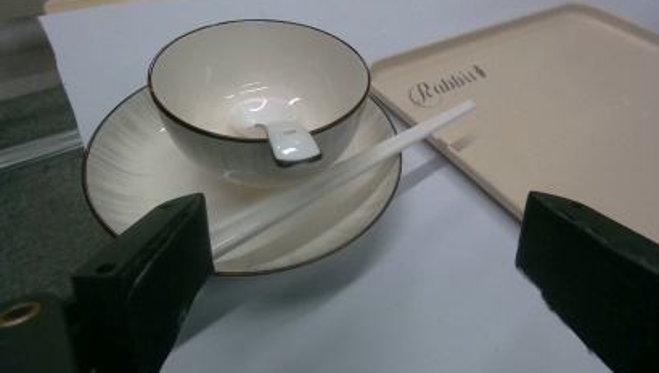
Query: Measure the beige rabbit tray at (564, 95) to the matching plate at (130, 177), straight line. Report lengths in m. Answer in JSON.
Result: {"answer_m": 0.371}
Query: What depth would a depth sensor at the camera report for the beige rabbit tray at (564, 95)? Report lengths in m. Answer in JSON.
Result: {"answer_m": 0.327}
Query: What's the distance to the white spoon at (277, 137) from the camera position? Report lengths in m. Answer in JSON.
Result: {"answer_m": 0.140}
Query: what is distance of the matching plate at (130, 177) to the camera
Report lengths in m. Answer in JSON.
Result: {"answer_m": 0.209}
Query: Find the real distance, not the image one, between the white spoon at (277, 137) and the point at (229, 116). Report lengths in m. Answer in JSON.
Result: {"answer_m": 0.098}
